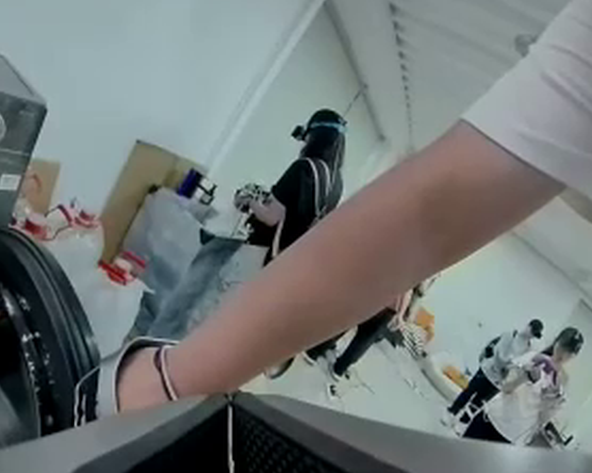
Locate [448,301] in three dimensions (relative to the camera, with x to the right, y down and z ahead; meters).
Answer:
(1.960, 0.808, 4.033)

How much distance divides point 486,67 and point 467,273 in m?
2.626

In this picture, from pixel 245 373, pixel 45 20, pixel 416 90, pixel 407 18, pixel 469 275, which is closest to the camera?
pixel 245 373

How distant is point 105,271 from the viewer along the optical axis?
0.876 metres

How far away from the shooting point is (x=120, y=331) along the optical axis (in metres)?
0.960

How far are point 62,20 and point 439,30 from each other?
231.9 cm

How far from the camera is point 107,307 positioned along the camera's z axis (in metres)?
0.881

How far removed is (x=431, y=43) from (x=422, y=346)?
133.68 inches

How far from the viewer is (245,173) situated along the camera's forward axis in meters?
2.297

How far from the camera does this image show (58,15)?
2.437ft

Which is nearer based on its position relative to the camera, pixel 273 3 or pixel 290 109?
pixel 273 3

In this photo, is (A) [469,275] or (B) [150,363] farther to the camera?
(A) [469,275]

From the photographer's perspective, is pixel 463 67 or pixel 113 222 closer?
pixel 113 222

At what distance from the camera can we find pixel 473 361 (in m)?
3.827

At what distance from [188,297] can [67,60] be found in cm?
123.2

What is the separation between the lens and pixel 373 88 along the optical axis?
318.9cm

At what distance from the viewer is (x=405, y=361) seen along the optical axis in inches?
148.40

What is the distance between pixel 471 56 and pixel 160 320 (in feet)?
8.810

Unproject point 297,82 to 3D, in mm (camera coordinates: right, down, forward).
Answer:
(34, -1070, 2141)

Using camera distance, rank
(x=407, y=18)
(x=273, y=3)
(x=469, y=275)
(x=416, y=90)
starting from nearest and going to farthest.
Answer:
(x=273, y=3), (x=407, y=18), (x=416, y=90), (x=469, y=275)

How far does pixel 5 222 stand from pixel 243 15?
1399 millimetres

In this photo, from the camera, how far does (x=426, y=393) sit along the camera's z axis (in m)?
3.313

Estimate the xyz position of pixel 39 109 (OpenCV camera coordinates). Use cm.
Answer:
(-40.8, -21.6, 40.3)
